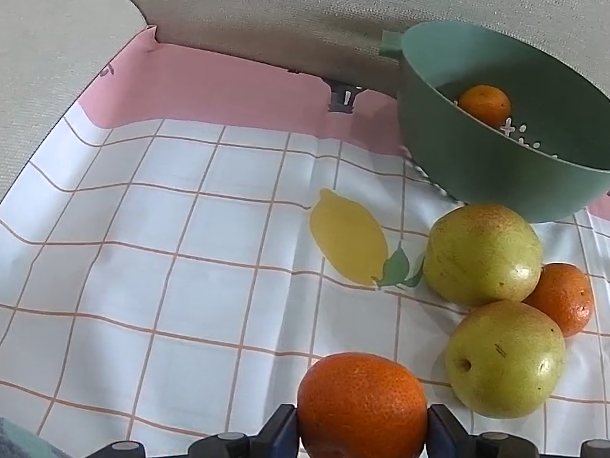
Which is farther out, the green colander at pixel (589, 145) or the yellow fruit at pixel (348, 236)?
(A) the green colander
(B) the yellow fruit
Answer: A
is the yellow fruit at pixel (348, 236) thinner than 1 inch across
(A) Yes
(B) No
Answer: B
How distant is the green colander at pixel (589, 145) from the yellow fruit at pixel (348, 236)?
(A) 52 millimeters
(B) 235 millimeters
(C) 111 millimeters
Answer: B
